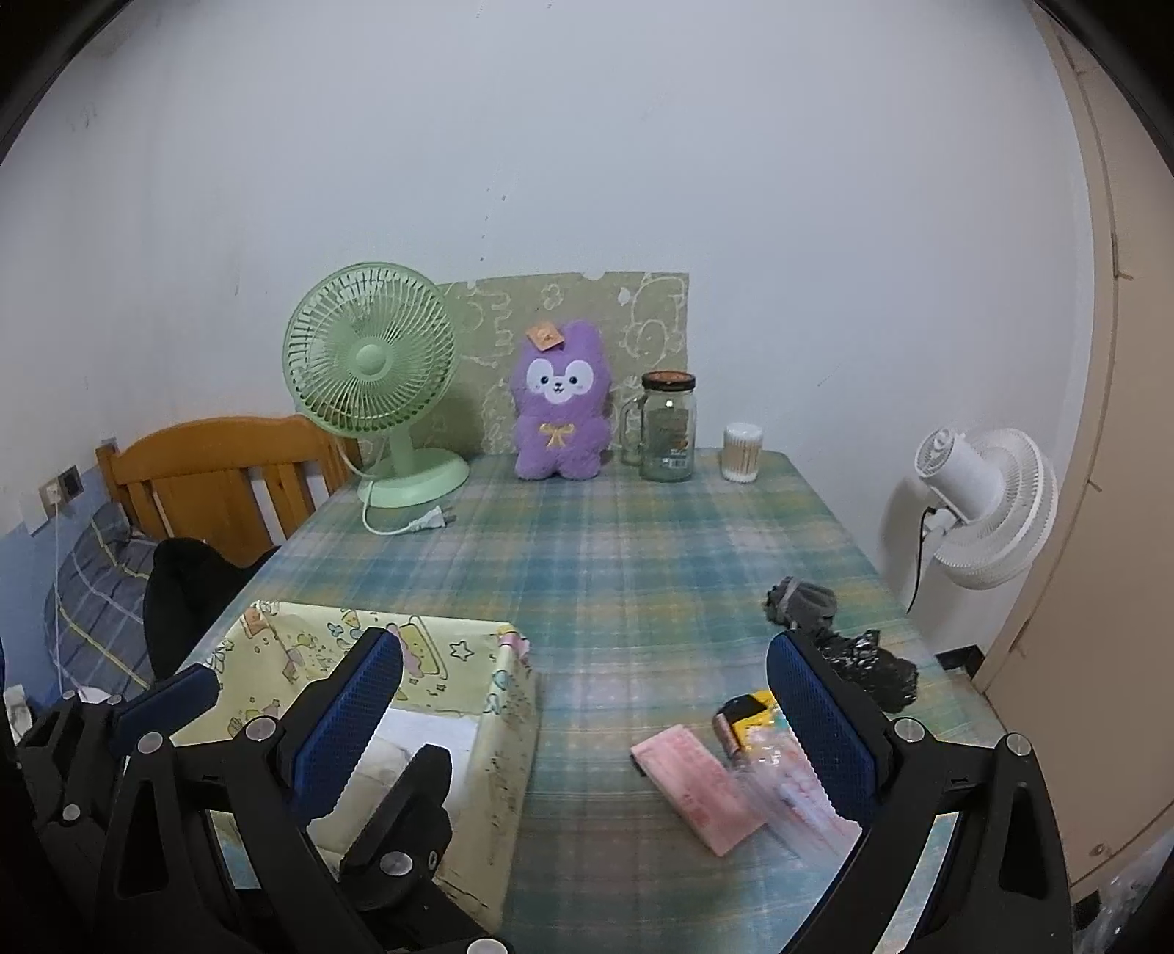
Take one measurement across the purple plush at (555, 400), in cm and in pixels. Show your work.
Physical size ~ 12.5 cm
Edge pixels: (514, 400), (604, 400)
Size in the image = 604 - 514 = 90 px
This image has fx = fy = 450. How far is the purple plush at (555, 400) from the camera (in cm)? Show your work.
Depth = focal length * physical size / size in the image = 450 * 12.5 / 90 = 62.5 cm
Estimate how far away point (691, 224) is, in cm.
55.0
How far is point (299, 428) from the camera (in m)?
0.675
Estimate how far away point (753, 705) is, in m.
0.260
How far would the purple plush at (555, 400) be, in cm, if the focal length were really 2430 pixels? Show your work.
Depth = focal length * physical size / size in the image = 2430 * 12.5 / 90 = 337.5 cm
